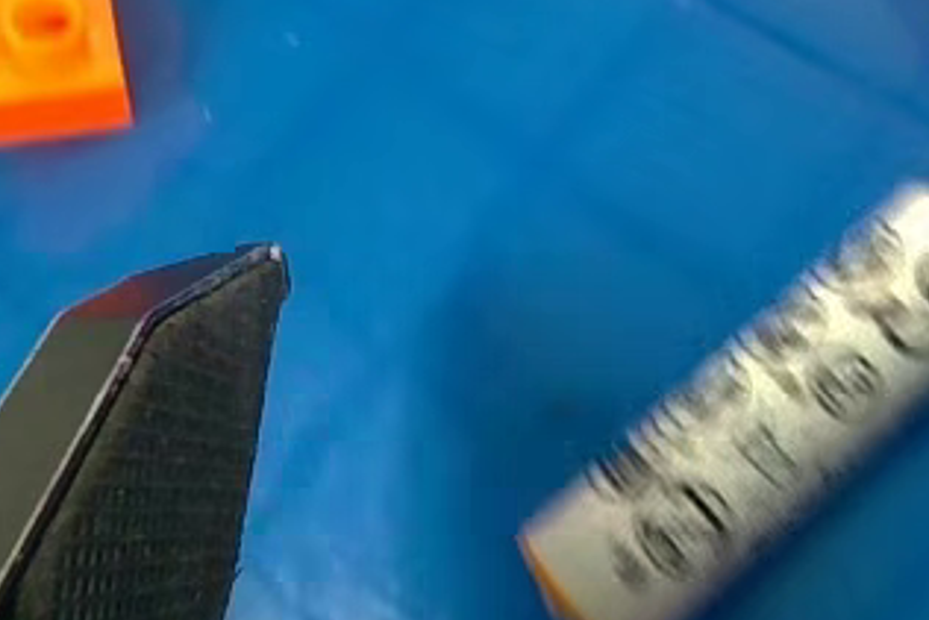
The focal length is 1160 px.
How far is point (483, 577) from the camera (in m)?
0.110
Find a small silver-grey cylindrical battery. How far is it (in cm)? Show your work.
Pixel: (780, 421)
Edges: (715, 356), (831, 485)
Apparent size = sqrt((831 - 715)^2 + (485 - 356)^2) = 173 px
Actual size: about 1.5 cm
Distance from the camera = focal length * actual size / apparent size = 1160 * 1.5 / 173 = 10.1 cm
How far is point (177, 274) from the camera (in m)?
0.088
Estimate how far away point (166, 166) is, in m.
0.137
